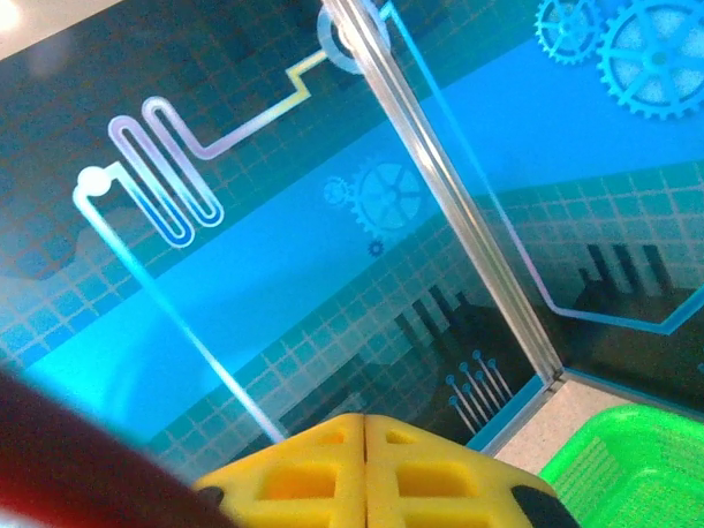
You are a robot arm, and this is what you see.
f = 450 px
So how far is the surface at <459, 399> from the surface at <218, 322>? Answer: 0.480 m.
Range to the surface at <459, 399>? Answer: 0.870 m.
whether the surface at <115, 16> is farther from the viewer than the surface at <368, 117> Answer: No.
Less than 0.9 m from the camera: is that where the surface at <297, 159> is? Answer: Yes.
I want to know how far the surface at <218, 322> is from the camera. Answer: 0.703 m.
distance camera the surface at <386, 319> Answer: 0.805 m.
Tell me the distance from the camera to the surface at <218, 445>. Answer: 0.713 m.
If you stretched a string from the surface at <386, 319> straight to the surface at <368, 117>, how long would it be? Answer: 0.354 m.
